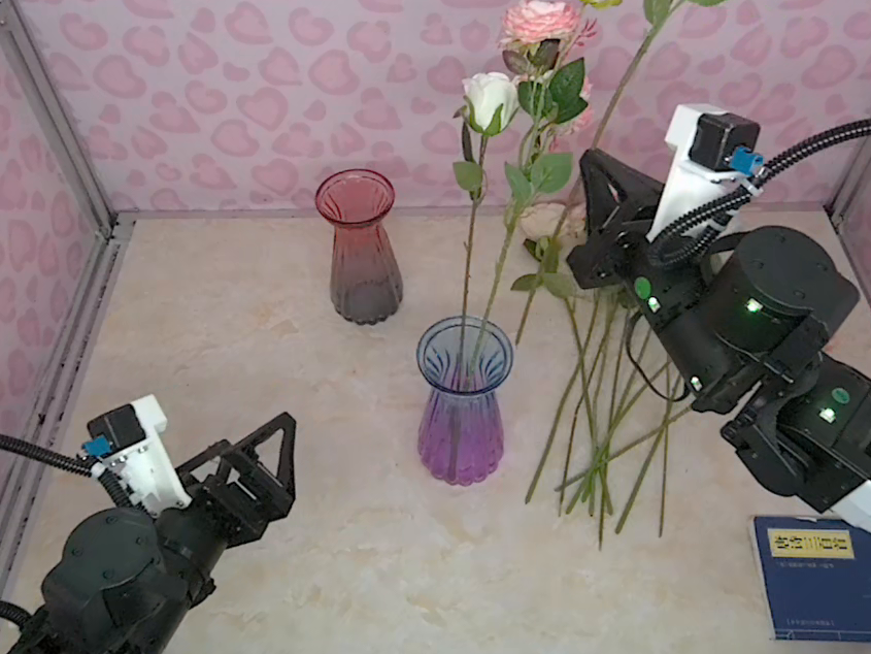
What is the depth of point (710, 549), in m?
0.889
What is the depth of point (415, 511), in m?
0.922
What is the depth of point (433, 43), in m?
1.052
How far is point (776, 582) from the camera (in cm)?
84.9
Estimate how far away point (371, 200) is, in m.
0.992
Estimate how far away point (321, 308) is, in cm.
112.0
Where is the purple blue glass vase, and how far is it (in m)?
(462, 360), 0.853 m
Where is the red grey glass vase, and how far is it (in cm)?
(358, 201), 99.5 cm
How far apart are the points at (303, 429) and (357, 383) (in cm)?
9.4
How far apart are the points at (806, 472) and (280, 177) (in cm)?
93.8
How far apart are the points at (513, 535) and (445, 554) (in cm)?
8.3
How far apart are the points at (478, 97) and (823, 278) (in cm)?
39.4
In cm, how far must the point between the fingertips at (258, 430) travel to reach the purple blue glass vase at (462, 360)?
25.7
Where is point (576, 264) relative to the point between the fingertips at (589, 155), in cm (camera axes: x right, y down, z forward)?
-1.8, 8.6, -4.7
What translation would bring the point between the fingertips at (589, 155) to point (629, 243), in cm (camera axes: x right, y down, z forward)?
1.2, 7.2, -7.6
